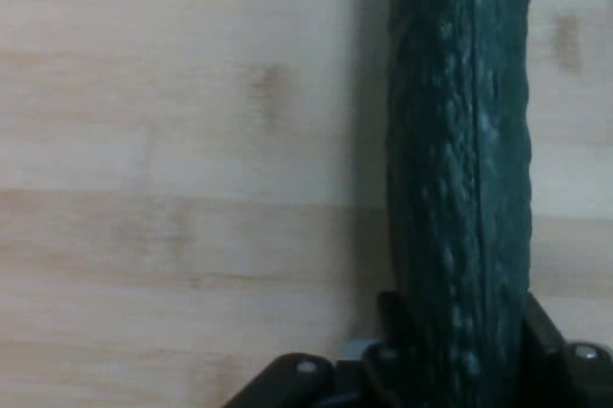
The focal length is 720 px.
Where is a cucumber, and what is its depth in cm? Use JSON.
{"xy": [459, 195], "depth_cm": 15.6}
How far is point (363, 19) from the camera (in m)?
0.238
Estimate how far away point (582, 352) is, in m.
0.134
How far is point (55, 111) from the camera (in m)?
0.235
